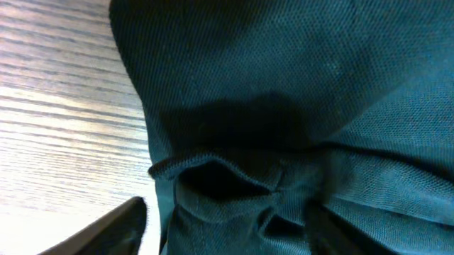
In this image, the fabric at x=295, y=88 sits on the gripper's right.
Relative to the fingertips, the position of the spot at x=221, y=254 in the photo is lower.
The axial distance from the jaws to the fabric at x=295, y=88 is 11 millimetres.
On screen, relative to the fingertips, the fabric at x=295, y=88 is higher.
